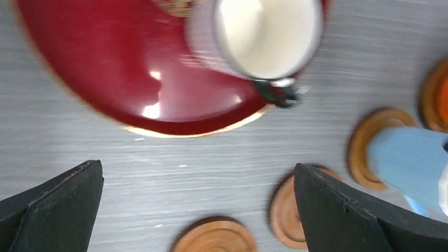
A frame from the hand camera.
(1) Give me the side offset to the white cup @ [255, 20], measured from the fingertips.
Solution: Roughly 5.2 cm right for the white cup @ [255, 20].
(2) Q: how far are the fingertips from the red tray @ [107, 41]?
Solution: It measures 20.3 cm.
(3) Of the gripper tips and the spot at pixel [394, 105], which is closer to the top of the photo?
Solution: The spot at pixel [394, 105] is nearer the top of the photo than the gripper tips.
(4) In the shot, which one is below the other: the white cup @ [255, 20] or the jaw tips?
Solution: The jaw tips appear below the white cup @ [255, 20] in the shot.
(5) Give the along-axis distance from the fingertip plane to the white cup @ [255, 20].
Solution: 19.3 cm ahead.
